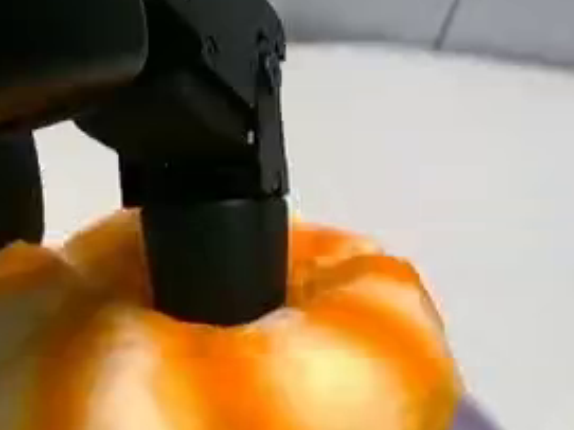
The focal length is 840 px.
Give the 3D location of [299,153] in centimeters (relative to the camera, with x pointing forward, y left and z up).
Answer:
(35.6, -0.4, 2.5)

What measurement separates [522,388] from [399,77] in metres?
0.187

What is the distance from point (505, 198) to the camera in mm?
363

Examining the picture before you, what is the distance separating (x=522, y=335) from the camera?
300mm

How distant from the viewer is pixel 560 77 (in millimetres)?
454

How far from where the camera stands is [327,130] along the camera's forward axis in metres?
0.373

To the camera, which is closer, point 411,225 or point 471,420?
point 471,420

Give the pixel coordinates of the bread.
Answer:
(212, 424)

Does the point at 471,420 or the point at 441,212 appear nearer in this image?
the point at 471,420

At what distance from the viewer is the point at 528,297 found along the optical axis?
31.8 centimetres

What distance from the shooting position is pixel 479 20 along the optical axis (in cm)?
42.6

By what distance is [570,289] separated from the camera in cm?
32.7

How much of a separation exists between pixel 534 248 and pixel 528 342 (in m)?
0.054

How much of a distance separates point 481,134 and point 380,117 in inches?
1.84

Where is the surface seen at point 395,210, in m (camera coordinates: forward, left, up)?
(0.342, -0.042, 0.001)

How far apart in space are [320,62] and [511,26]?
0.094 meters

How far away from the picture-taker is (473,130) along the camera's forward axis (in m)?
0.398
